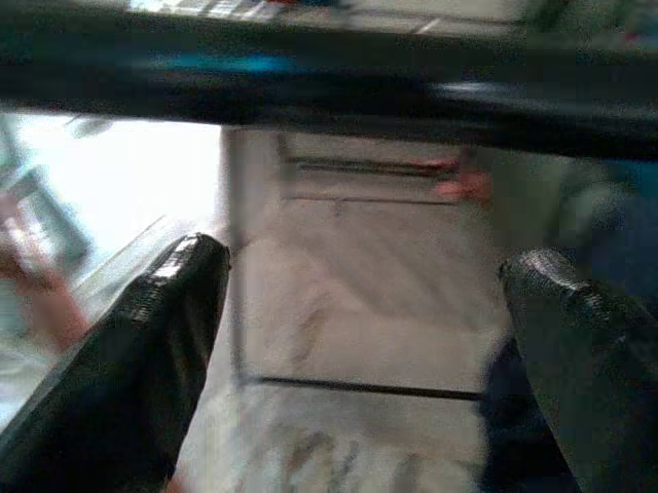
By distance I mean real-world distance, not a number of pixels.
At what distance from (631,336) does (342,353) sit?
3.000 feet

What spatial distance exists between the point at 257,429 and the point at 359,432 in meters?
0.204

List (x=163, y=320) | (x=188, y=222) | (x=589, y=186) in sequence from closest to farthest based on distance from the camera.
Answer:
(x=163, y=320)
(x=589, y=186)
(x=188, y=222)

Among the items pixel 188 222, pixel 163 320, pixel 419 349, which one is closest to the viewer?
pixel 163 320

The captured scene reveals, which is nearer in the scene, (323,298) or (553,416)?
(553,416)

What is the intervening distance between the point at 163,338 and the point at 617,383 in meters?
0.073

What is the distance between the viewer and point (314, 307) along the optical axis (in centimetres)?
103.4

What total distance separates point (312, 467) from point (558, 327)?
83.1cm

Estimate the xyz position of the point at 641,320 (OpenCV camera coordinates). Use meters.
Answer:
(0.047, 0.012, 0.062)

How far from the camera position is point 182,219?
1.241m

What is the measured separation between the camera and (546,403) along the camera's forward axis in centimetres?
8.4

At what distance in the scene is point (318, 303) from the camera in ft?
3.422

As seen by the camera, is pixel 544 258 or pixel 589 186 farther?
pixel 589 186

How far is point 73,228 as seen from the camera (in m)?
1.031

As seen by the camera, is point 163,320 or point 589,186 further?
point 589,186

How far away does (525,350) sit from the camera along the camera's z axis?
91 mm

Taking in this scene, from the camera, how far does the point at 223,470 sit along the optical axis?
2.559 feet

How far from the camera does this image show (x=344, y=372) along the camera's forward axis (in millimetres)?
915

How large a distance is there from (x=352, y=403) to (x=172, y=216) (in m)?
0.764

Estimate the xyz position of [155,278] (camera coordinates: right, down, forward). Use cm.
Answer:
(-3.0, 0.6, 7.1)

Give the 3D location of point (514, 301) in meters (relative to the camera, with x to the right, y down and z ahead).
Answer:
(0.043, 0.014, 0.097)

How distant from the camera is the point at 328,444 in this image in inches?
32.30

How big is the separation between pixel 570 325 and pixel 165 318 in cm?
6.9
